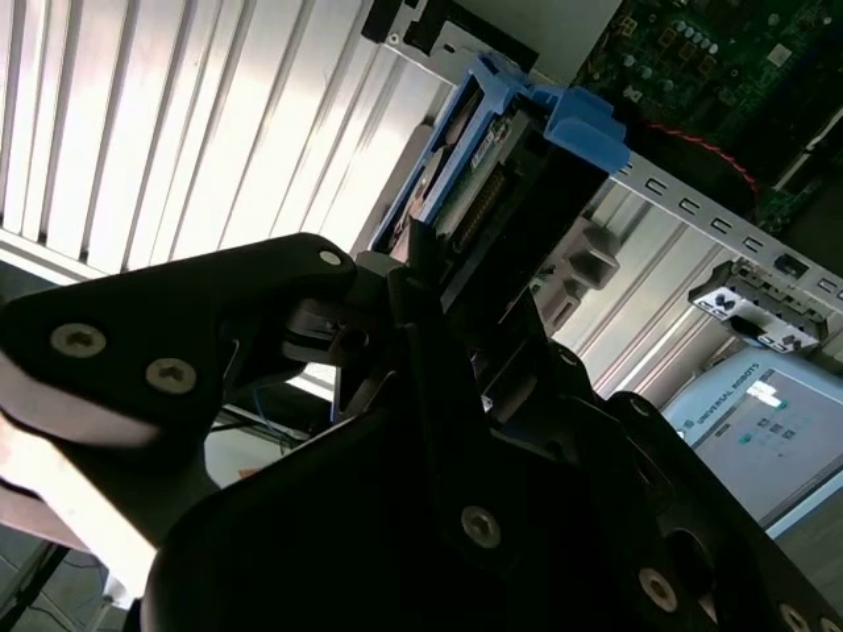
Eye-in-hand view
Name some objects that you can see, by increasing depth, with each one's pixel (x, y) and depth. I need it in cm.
- silver metal bracket: [455, 46]; 24.2 cm
- silver metal bracket: [642, 177]; 26.4 cm
- green circuit board: [756, 80]; 37.8 cm
- tablet with blue casing: [769, 424]; 52.0 cm

